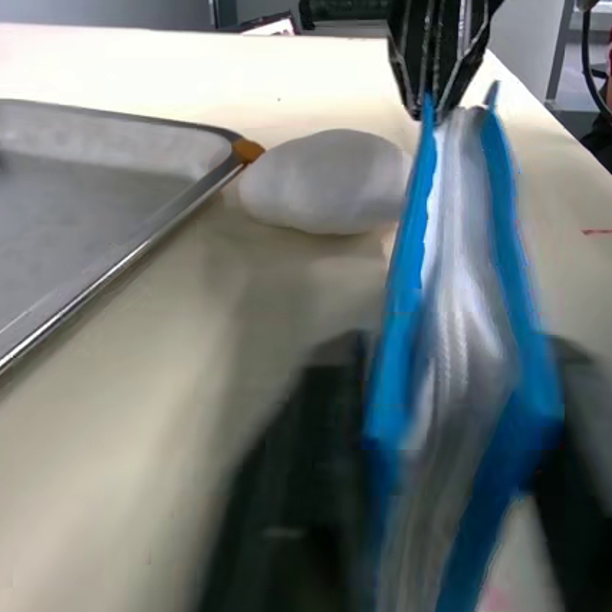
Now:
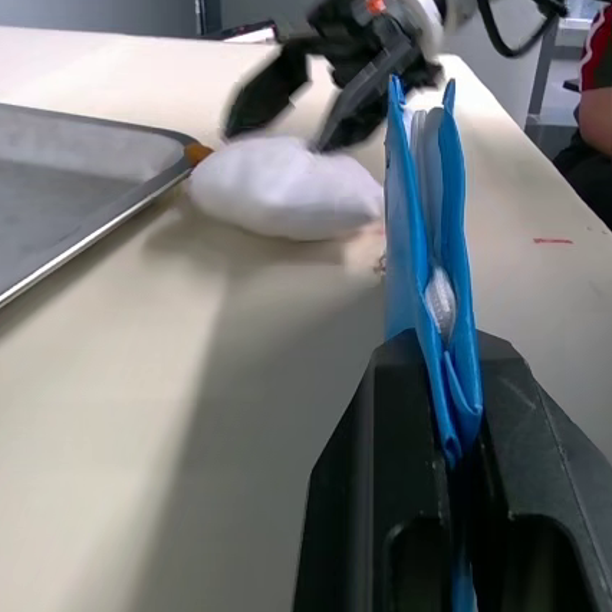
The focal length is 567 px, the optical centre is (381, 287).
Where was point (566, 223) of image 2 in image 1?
out of view
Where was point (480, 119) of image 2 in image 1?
[514, 109]
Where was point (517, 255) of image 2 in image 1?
[567, 246]
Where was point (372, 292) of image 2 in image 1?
hidden
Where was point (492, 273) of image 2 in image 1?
[544, 265]
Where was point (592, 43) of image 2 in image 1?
out of view
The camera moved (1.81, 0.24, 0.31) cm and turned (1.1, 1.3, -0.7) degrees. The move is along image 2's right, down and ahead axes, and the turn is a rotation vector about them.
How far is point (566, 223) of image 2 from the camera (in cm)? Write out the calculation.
Match in image 1: out of view, so can't triangulate
Depth ≈ 30.3 cm
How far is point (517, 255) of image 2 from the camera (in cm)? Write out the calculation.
Match in image 1: (567, 246)
Lens distortion: small
With the camera's turn undone = (567, 246) rotated by (-1.1, -1.3, 0.7) degrees = (553, 259)
Shift in x = 553 − 517 = 36 px
Pixels from centre = 553 − 381 = 172 px
Depth = (focal length × move right − pixels from centre × move ahead) / shift = (567 × 1.81 − 172 × 0.31) / 36 = (1026.27 − 53.32) / 36 = 972.95 / 36 = 27.0 cm
